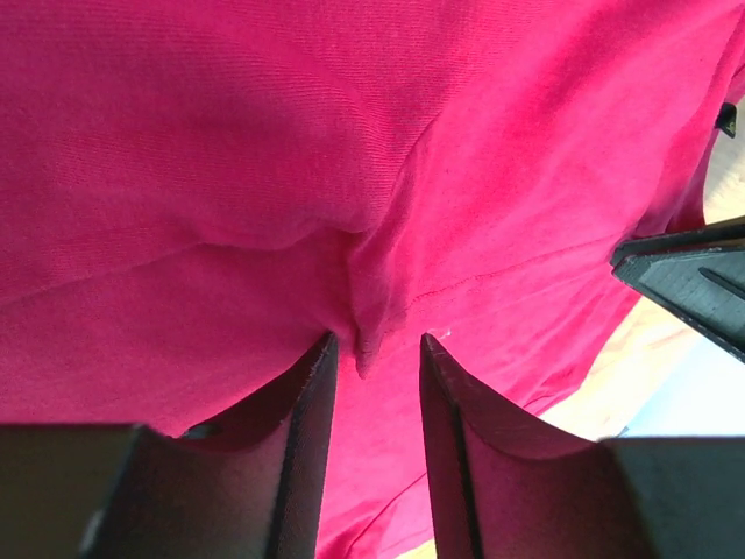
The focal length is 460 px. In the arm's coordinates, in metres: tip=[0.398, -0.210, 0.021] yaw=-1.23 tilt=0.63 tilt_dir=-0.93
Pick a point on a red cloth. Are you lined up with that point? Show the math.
Red cloth: at (241, 179)
Where the gripper would land if it went straight down: (370, 338)
Error right in the image: about -0.032 m
Error up in the image: about 0.068 m
Image right, in the arm's axes = (cos(yaw), sin(yaw)) = (cos(-1.23), sin(-1.23)) = (0.334, -0.942)
Image up, in the arm's axes = (-sin(yaw), cos(yaw)) = (0.942, 0.334)
Move = error right * image right + error up * image up = -0.032 * (0.334, -0.942) + 0.068 * (0.942, 0.334) = (0.053, 0.053) m
Target = tip + move = (0.398, -0.210) + (0.053, 0.053) = (0.451, -0.157) m
Distance to move = sqrt(0.053^2 + 0.053^2) = 0.075 m
Lined up (within 0.02 m)? 0.075 >= 0.02, so no
